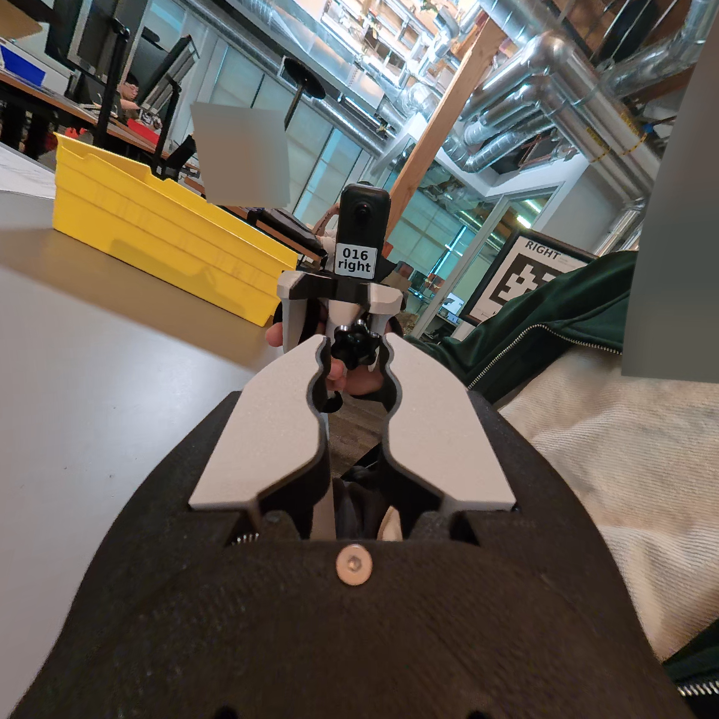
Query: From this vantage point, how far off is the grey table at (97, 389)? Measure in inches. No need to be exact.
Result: That's 8 in.
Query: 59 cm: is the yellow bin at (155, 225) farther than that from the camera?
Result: No.
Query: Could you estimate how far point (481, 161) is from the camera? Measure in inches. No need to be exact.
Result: Roughly 138 in from the viewpoint.
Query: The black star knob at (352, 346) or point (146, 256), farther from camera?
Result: That would be point (146, 256).
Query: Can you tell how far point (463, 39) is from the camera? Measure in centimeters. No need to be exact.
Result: 264 cm from the camera.
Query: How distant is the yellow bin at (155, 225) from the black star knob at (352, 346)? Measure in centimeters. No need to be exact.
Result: ~37 cm
